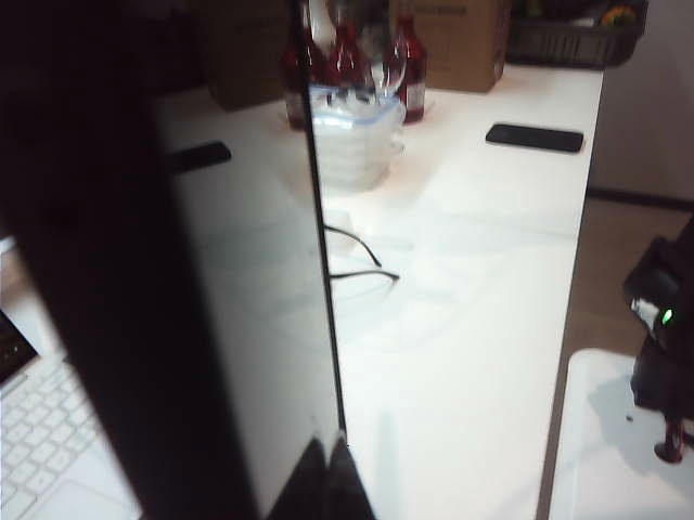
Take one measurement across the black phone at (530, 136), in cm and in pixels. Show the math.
Real span ≈ 16.1 cm
Endpoints: (490, 131), (581, 143)
Span in the image = sqrt((581 - 490)^2 + (143 - 131)^2) = 92 px
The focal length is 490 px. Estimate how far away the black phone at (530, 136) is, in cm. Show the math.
Distance = focal length * real span / span in the image = 490 * 16.1 / 92 = 85.8 cm
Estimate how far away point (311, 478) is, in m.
0.08
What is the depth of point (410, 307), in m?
0.55
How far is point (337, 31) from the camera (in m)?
0.90
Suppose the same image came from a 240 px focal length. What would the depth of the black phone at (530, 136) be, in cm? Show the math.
Distance = focal length * real span / span in the image = 240 * 16.1 / 92 = 42.0 cm
